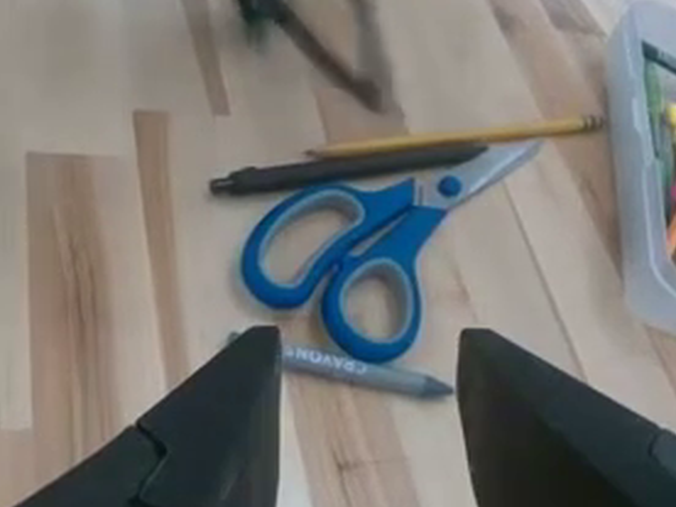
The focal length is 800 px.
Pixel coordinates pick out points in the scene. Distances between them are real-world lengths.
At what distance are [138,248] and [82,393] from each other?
0.061 meters

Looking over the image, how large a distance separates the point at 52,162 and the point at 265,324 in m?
0.104

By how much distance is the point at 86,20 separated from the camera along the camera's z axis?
1.151 ft

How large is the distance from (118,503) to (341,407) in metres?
0.234

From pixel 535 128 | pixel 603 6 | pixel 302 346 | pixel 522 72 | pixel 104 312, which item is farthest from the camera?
pixel 603 6

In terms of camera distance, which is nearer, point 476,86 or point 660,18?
point 476,86

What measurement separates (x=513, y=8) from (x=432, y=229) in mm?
207

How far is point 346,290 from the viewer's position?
12.24 inches

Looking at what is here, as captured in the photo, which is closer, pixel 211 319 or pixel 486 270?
pixel 211 319

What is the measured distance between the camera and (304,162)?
0.351 metres

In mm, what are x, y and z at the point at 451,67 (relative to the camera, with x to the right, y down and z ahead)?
(61, -100, 429)

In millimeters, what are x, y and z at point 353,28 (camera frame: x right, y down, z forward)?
(8, -119, 417)

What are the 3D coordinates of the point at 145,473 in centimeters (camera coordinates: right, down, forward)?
(-1.6, 1.8, 6.5)

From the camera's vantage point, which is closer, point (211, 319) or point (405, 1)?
point (211, 319)

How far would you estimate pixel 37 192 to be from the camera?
0.293 meters

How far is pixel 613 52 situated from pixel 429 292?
219 mm

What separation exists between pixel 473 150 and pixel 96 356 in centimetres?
20.9

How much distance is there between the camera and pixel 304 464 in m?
0.274

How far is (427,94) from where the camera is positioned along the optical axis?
0.409m

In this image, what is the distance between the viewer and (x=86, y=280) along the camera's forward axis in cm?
28.1

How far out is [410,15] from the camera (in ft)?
1.452

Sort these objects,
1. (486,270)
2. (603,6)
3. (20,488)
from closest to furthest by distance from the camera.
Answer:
(20,488)
(486,270)
(603,6)

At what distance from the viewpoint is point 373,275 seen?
0.329 metres
